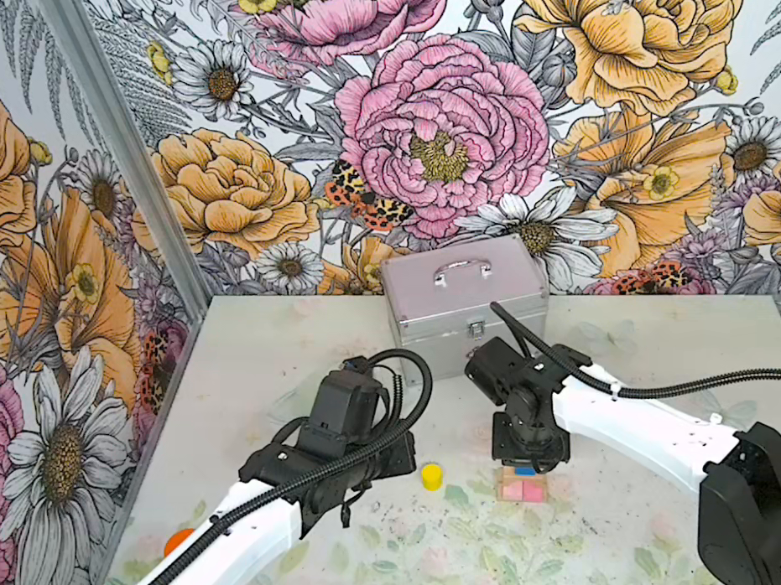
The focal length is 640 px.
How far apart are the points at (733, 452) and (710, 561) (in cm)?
10.4
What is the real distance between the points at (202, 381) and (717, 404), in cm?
88.3
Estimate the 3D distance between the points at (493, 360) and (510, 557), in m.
0.325
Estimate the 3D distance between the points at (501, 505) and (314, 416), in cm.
41.6
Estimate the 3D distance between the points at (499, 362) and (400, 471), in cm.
17.1
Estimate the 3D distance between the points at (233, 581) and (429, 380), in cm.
26.5
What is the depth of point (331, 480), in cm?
58.6
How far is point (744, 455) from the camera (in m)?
0.571
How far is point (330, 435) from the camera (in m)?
0.626
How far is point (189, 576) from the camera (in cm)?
47.6
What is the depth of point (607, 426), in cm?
61.6
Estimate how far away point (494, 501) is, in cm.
96.7
